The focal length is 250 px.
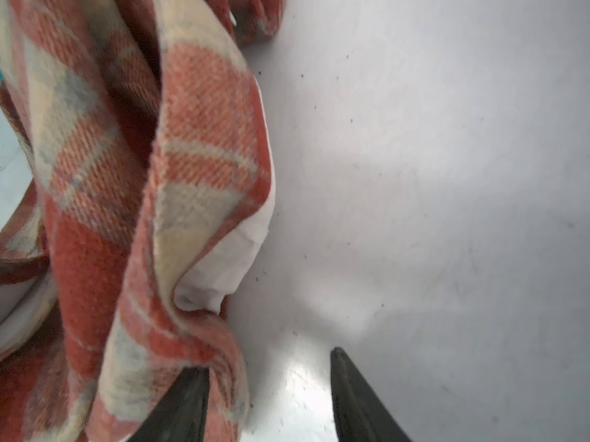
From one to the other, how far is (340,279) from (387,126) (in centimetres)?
6.6

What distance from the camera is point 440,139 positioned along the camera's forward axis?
0.104m

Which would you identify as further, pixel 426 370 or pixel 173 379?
pixel 426 370

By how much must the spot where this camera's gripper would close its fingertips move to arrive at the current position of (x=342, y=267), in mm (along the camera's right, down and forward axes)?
(32, -30, 22)

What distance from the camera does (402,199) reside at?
10.8cm

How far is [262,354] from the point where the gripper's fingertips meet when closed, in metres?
0.037

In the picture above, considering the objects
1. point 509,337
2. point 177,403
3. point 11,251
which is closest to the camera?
point 177,403

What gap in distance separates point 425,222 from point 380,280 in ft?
0.092

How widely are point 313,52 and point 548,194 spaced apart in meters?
0.109

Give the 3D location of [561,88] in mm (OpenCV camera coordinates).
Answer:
(87, -41, 92)

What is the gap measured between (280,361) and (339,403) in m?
0.046

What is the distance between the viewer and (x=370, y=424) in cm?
6.4

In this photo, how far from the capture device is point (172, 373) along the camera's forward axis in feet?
0.258

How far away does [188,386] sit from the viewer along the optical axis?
7.1 centimetres

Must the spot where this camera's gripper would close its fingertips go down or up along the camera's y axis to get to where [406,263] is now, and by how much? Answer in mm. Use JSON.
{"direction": "up", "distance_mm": 34}

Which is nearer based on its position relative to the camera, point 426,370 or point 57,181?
point 57,181

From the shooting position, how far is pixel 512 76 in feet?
0.319

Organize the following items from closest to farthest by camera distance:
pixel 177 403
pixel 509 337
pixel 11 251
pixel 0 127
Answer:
1. pixel 177 403
2. pixel 509 337
3. pixel 11 251
4. pixel 0 127

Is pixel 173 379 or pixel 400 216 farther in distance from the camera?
pixel 400 216

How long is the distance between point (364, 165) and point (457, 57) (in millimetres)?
50

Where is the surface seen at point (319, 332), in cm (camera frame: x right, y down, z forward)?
(1.1, 4.8, 11.7)

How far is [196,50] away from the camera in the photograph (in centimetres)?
6.9

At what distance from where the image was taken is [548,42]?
9.4 centimetres

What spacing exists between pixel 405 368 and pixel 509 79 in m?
0.107

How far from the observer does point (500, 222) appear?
0.096 m

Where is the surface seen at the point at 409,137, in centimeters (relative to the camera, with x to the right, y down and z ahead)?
(4.6, -3.2, 10.8)

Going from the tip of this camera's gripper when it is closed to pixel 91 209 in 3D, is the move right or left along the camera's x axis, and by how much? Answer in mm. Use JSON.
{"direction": "left", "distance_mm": 59}
